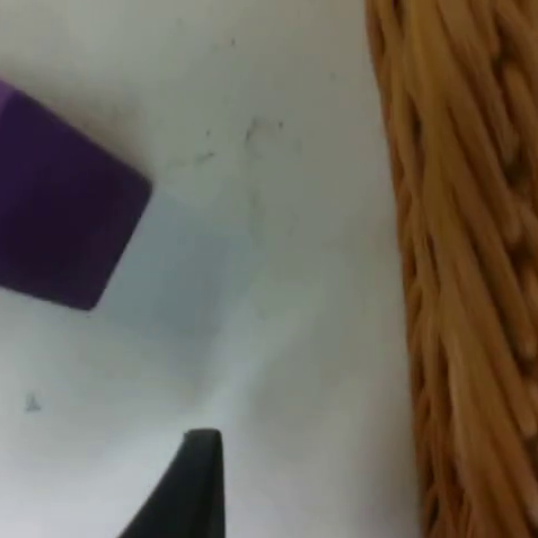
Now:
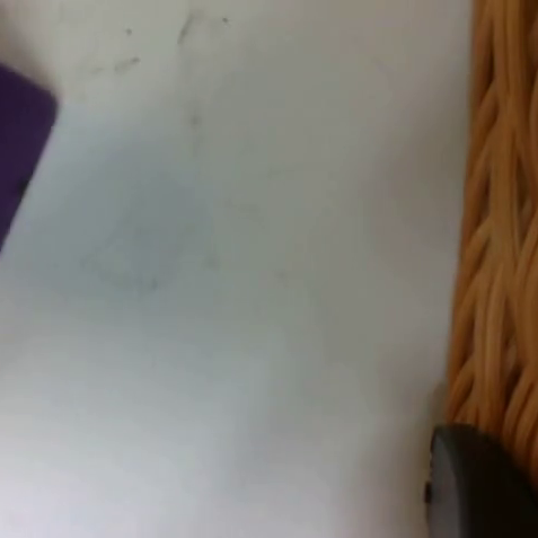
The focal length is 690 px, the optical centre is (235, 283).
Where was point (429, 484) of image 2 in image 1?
on the gripper
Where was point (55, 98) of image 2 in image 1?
[150, 183]
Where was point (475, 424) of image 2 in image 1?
moved
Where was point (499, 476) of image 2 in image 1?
on the gripper
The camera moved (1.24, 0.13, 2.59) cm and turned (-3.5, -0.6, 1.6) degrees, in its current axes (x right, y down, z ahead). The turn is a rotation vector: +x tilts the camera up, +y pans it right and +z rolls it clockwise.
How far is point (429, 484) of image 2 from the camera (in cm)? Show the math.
In image 1: it moves with the camera, so can't triangulate
Estimated depth ≈ 12.5 cm
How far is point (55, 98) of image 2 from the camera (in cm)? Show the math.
In image 1: (150, 183)
Lens distortion: small
With the camera's turn undone = (150, 183) rotated by (3.5, 0.6, -1.6) degrees = (153, 142)
Disparity in x = 153 - 55 = 98 px
Pixels from centre = 153 - 235 = -82 px
Depth = (focal length * move right - pixels from centre * move ahead) / disparity = (690 * 1.24 - (-82) * 2.59) / 98 = (855.6 - (-212.38)) / 98 = 1067.98 / 98 = 10.9 cm
